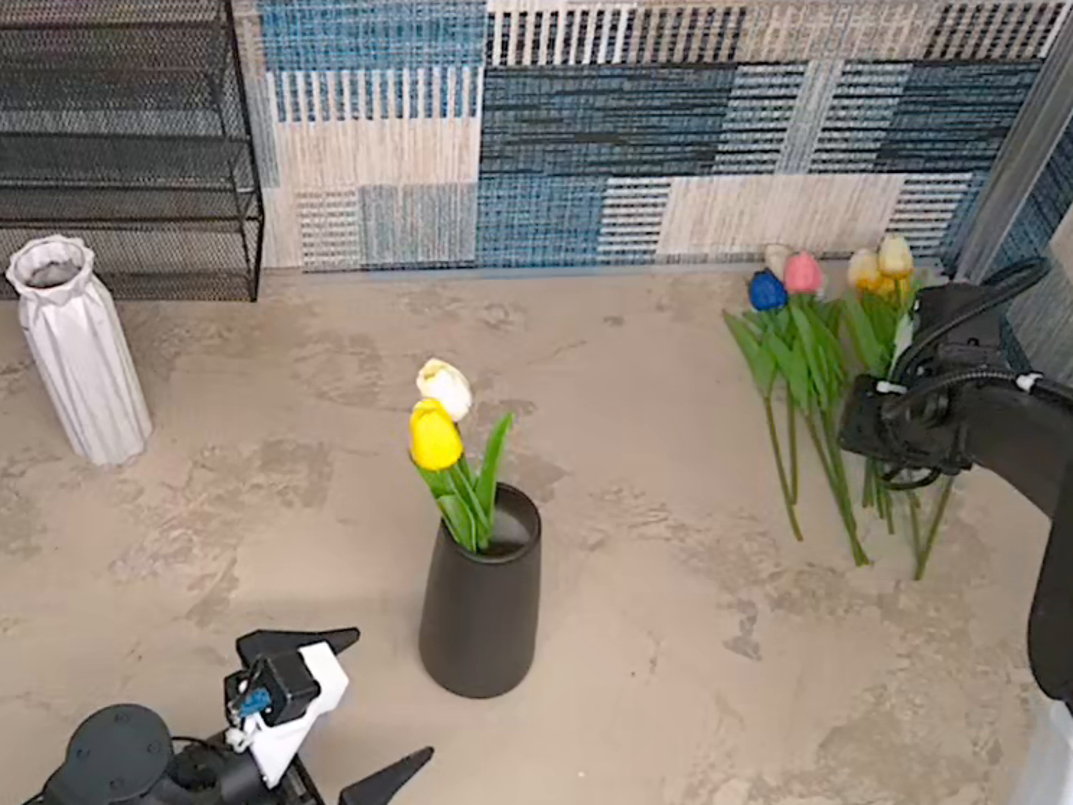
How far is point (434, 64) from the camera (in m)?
1.087
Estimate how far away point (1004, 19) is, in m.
1.055
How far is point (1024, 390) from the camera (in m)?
0.720
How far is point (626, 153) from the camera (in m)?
1.173
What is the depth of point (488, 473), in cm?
78.2
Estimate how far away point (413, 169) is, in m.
1.178
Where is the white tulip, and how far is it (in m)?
(476, 498), 0.782 m
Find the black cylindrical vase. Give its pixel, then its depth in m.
(476, 622), 0.913 m
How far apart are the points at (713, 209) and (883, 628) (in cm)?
49.7
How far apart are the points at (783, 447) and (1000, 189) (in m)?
0.393
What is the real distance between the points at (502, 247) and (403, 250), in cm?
11.5
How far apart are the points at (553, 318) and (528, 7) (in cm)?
33.3
